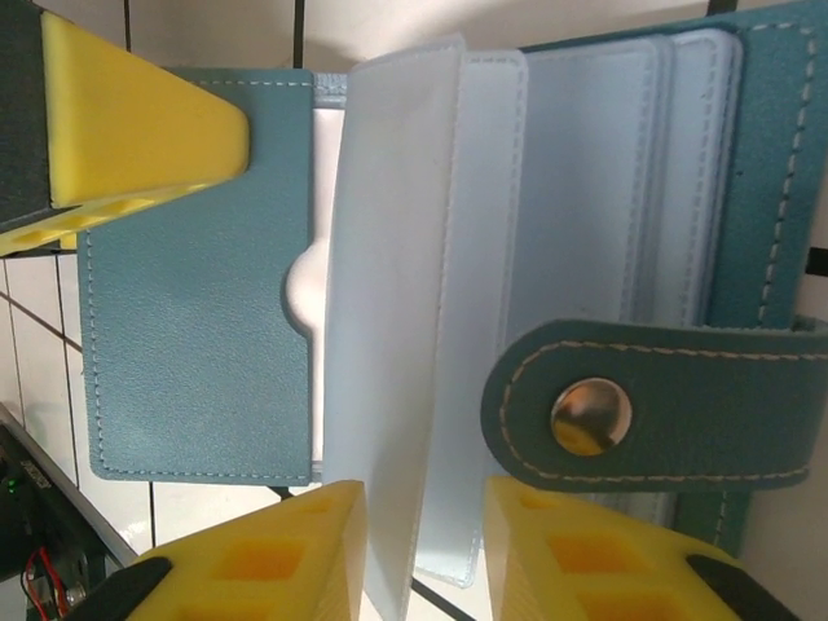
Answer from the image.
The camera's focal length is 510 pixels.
Across the image, toward the teal cover seen at [197, 368], which way does the small metal snap need to go? Left or right?
left

In which vertical direction within the image would the gripper move away from the small metal snap?
down

in terms of distance from the camera, is the small metal snap farther or closer than the teal cover seen at [197, 368]?
closer

